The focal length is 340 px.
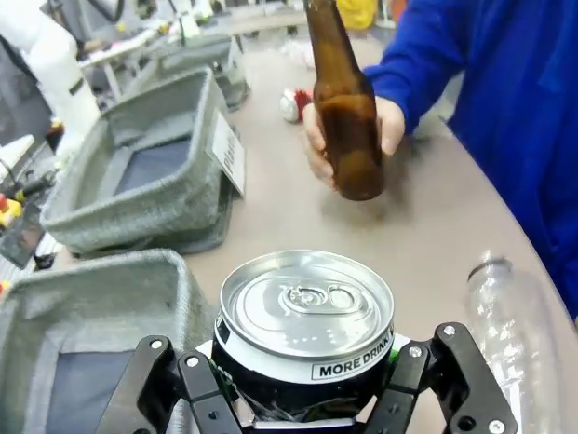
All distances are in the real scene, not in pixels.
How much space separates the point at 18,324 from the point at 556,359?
1.529ft

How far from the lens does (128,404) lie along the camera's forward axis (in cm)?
8.1

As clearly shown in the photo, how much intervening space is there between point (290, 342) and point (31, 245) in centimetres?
70.1

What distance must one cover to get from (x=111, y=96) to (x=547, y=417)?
2.766 meters

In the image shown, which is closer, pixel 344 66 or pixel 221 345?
pixel 221 345

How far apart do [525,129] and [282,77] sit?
21.02 inches

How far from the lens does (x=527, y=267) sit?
11.16 inches

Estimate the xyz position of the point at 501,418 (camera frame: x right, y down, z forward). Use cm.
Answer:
(5.7, 5.4, 6.6)

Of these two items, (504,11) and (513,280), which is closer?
(513,280)

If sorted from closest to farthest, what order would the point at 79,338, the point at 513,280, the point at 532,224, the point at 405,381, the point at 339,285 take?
1. the point at 405,381
2. the point at 339,285
3. the point at 513,280
4. the point at 79,338
5. the point at 532,224

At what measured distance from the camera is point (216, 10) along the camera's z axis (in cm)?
273.7

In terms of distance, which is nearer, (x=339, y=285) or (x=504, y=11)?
(x=339, y=285)

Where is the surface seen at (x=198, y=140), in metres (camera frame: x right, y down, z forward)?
(-0.095, -0.081, 0.343)

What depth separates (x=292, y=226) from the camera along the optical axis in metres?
0.378

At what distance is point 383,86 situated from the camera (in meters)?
0.363

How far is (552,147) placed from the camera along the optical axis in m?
0.309

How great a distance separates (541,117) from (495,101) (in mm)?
75

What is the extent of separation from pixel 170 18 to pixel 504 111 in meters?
2.839

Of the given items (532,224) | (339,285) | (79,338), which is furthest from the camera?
(532,224)

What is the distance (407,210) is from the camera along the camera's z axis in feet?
1.206

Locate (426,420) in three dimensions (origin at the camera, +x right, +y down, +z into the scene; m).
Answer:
(0.104, 0.153, 0.208)

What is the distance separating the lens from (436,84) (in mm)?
394

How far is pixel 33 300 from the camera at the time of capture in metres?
0.269
